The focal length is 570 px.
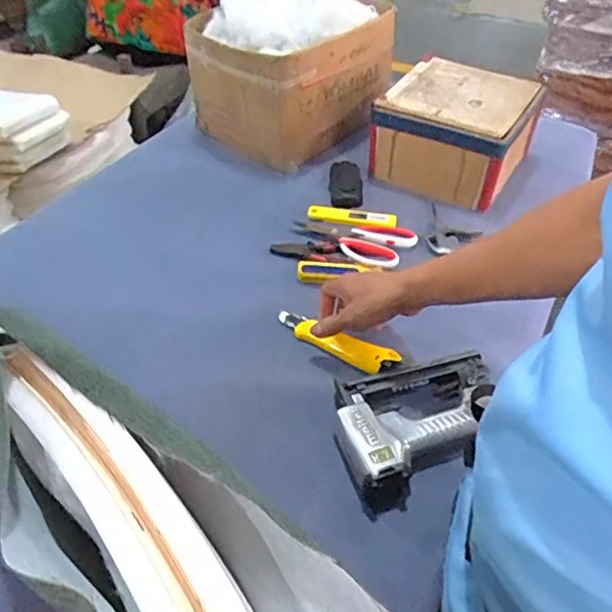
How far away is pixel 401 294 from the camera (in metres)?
0.57

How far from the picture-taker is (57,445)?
366 mm

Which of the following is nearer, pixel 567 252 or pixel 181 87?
pixel 567 252

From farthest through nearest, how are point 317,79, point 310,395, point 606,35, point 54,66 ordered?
point 54,66 > point 606,35 > point 317,79 > point 310,395

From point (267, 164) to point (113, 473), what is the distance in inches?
27.64

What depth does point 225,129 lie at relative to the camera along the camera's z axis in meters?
0.96

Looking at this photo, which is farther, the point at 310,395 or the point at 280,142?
the point at 280,142

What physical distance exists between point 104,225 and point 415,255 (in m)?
0.46

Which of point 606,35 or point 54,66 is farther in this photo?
point 54,66

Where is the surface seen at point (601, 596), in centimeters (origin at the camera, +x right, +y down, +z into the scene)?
(14.3, 14.0, 27.6)

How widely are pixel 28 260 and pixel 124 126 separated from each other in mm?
926

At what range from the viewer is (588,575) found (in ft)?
0.91

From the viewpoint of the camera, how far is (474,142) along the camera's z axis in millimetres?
821

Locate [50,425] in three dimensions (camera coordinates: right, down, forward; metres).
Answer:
(-0.169, 0.079, 0.377)

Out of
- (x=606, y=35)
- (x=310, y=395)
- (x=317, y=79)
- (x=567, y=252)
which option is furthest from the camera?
(x=606, y=35)

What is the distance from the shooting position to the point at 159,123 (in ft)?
6.44

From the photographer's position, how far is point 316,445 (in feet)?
1.99

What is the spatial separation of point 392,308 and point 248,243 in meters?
0.31

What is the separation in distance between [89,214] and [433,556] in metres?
0.64

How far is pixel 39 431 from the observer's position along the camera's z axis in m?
0.37

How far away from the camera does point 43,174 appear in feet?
4.71

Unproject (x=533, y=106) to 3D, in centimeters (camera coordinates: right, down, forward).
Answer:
(35.6, -31.3, 88.8)

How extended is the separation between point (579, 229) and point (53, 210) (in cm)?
69.5
